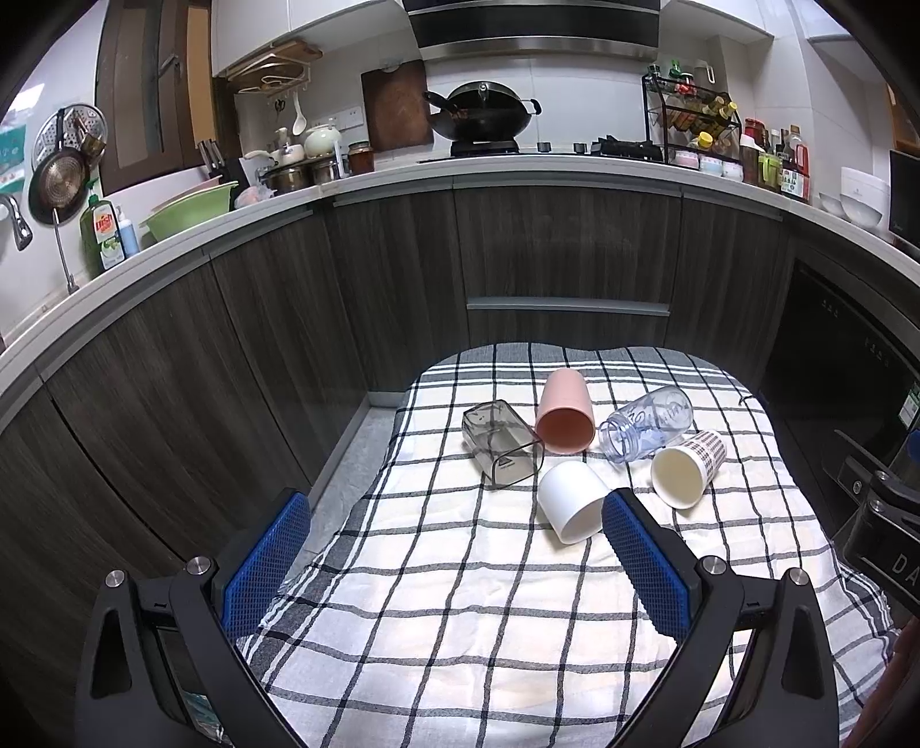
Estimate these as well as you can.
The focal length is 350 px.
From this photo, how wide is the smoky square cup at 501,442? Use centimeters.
7.1cm.
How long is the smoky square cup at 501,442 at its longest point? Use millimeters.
105mm.
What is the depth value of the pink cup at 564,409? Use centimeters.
38.2cm.
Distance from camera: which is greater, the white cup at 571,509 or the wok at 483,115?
The wok.
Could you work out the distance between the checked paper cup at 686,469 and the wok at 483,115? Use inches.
38.4in.
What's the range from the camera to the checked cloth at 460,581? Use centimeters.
29.8cm.
